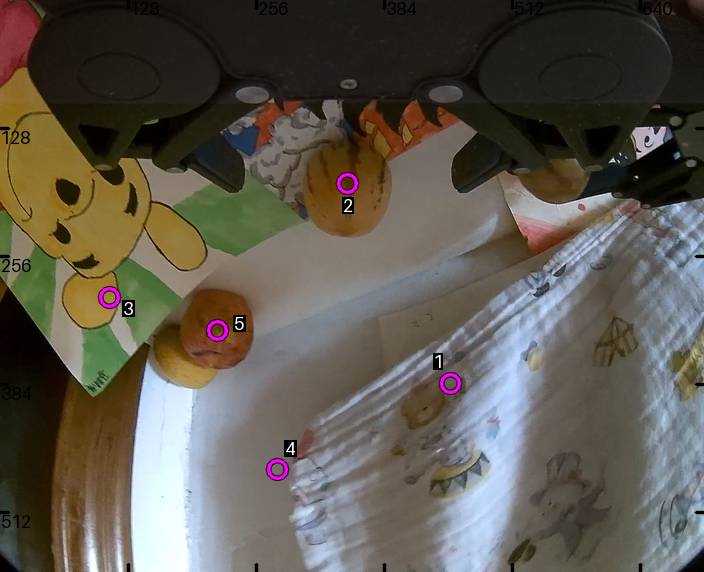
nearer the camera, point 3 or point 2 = point 2
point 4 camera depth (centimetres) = 23.7
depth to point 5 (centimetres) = 23.8
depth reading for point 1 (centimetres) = 18.6
